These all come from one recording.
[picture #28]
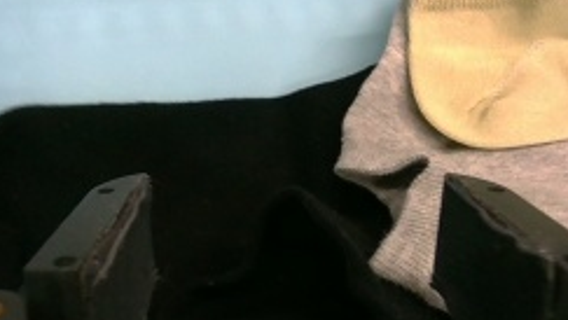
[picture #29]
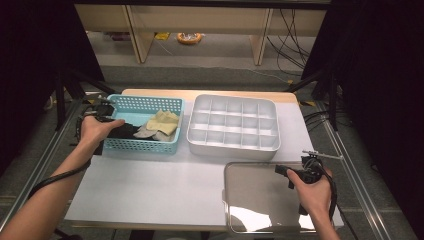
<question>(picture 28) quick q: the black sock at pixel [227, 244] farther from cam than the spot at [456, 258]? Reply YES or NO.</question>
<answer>YES</answer>
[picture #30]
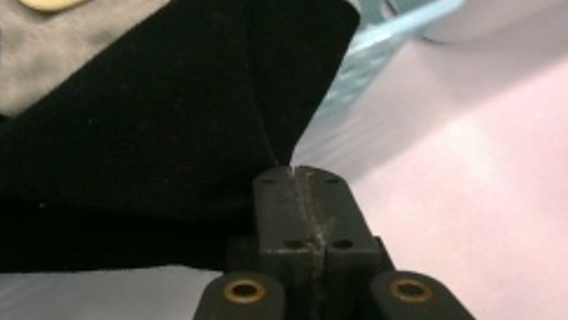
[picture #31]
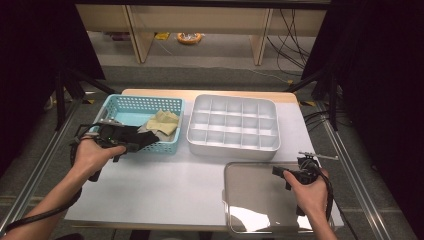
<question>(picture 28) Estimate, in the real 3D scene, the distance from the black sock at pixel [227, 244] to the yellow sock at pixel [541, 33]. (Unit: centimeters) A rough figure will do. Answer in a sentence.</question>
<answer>The vector from the black sock at pixel [227, 244] to the yellow sock at pixel [541, 33] has a length of 13cm.</answer>
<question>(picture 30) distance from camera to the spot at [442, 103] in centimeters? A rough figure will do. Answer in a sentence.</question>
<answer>In camera coordinates, the spot at [442, 103] has a depth of 26cm.</answer>
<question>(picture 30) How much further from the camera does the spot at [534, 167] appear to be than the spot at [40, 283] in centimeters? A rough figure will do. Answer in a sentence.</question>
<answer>The difference in camera distance, the spot at [534, 167] minus the spot at [40, 283], is 7cm.</answer>
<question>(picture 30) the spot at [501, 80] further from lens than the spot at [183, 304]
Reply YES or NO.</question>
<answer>YES</answer>
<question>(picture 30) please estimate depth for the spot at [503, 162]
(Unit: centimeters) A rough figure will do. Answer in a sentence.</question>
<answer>The picture puts the spot at [503, 162] at a depth of 25cm.</answer>
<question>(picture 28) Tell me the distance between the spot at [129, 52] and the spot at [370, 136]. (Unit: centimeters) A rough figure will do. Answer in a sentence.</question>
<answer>The straight-line distance between the spot at [129, 52] and the spot at [370, 136] is 9cm.</answer>
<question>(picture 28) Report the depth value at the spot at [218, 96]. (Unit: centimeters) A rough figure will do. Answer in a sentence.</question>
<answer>Relative to the camera, the spot at [218, 96] sits at a depth of 19cm.</answer>
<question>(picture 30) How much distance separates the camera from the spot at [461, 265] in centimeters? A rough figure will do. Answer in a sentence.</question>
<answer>From where the picture was taken, the spot at [461, 265] is about 23cm away.</answer>
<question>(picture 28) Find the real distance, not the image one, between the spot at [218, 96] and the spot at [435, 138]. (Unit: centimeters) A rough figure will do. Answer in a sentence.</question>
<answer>The distance from the spot at [218, 96] to the spot at [435, 138] is 8cm.</answer>
